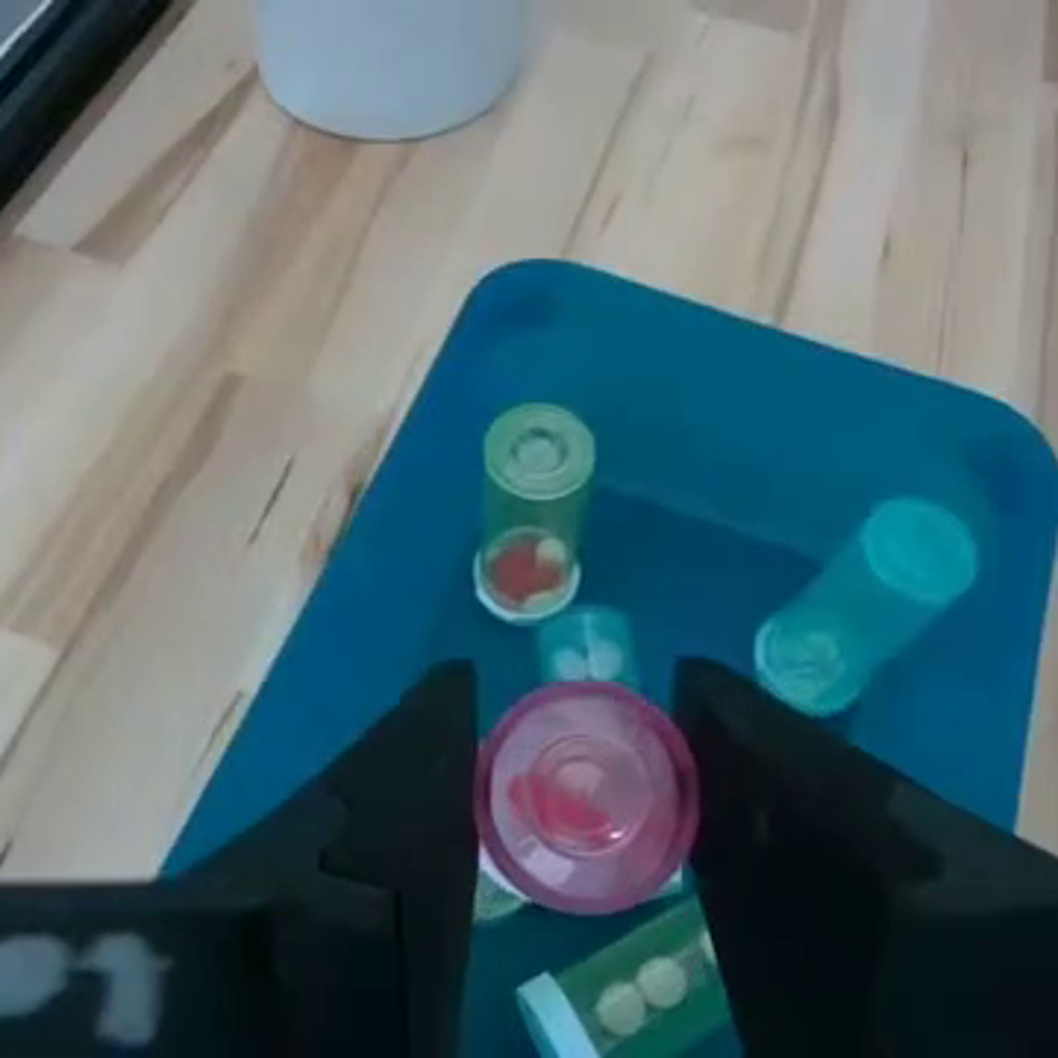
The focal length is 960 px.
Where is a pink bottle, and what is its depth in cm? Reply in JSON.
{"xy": [589, 768], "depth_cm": 9.4}
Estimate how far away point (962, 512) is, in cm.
21.0
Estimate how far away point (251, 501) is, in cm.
25.5
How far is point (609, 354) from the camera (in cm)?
22.0
